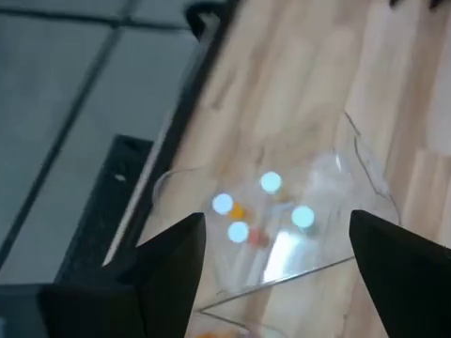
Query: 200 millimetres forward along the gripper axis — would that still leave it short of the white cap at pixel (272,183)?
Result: Yes.
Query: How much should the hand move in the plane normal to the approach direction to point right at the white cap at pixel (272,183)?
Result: Right: 19 millimetres, down: 90 millimetres.
